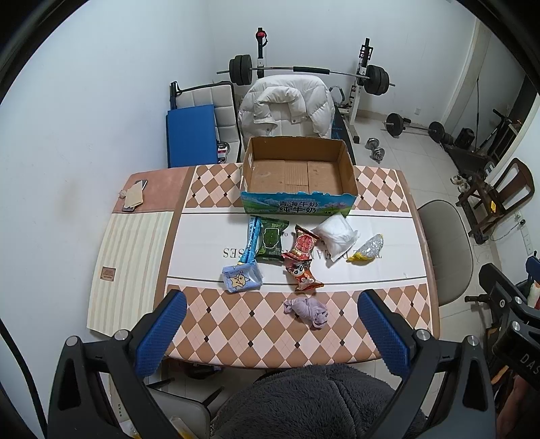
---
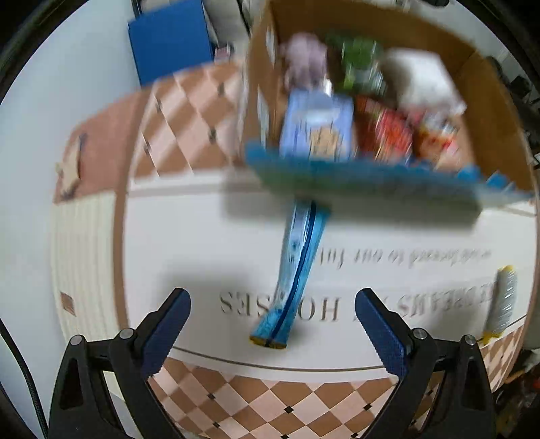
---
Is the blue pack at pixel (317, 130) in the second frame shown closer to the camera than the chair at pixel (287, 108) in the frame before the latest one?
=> yep
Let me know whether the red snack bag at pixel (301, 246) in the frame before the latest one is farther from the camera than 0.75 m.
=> nope
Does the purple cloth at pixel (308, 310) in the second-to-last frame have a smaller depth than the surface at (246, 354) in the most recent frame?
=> nope
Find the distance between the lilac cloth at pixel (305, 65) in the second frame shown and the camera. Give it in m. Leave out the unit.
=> 0.186
